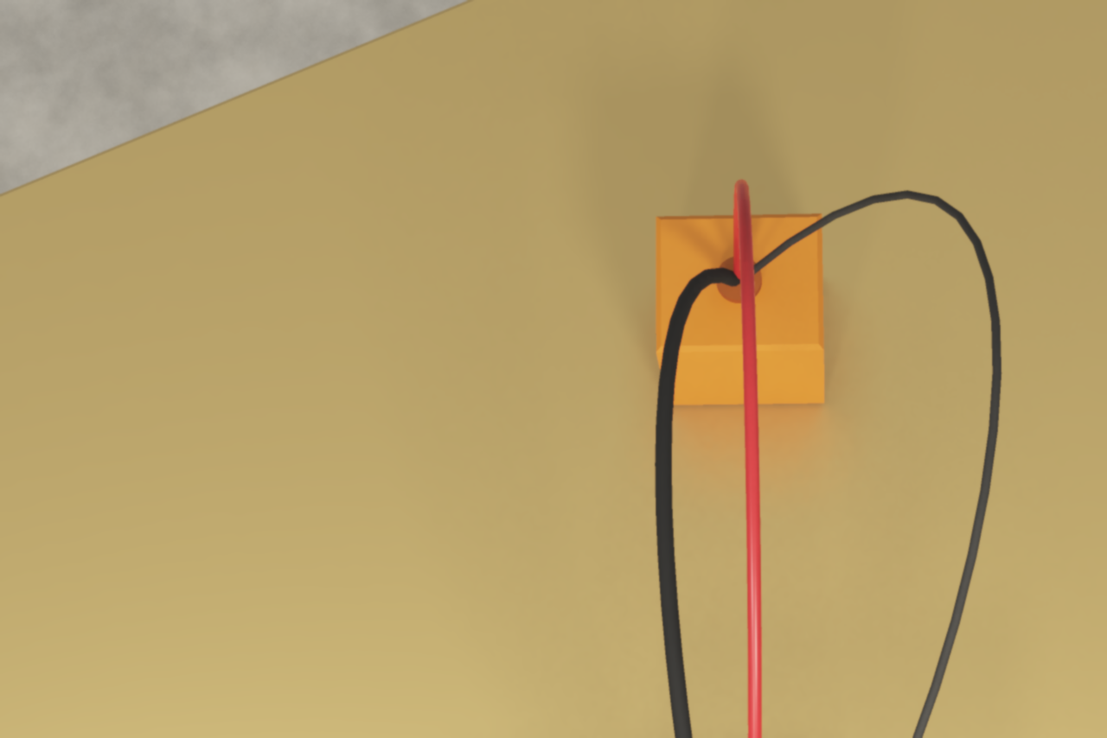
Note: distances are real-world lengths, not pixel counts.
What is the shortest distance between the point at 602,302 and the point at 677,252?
10.2 centimetres

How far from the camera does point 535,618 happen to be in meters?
1.29

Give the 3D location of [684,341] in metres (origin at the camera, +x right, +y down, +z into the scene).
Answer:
(0.051, -0.011, 1.215)

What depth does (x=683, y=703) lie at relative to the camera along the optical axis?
107.1 cm

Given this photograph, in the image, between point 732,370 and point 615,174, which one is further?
point 615,174

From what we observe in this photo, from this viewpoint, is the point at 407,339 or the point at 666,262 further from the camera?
the point at 407,339

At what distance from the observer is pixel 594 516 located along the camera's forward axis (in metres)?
1.30

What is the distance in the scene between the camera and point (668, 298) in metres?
1.22

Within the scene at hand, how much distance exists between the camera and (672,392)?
1121 millimetres

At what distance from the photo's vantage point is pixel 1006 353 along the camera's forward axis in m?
1.30

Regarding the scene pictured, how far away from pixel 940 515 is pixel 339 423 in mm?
255

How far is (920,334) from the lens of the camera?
51.36 inches

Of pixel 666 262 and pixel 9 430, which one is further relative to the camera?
pixel 9 430

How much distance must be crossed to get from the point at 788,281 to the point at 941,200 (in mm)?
141

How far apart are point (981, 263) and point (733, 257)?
0.567 feet

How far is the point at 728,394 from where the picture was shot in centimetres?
128.5

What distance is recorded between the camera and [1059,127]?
4.333ft

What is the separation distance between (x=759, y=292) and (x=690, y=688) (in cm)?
17.4

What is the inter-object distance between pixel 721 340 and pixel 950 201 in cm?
15.7

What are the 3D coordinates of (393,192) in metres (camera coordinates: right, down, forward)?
(-0.069, -0.076, 1.339)

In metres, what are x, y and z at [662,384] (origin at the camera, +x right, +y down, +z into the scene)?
(0.039, 0.006, 1.123)
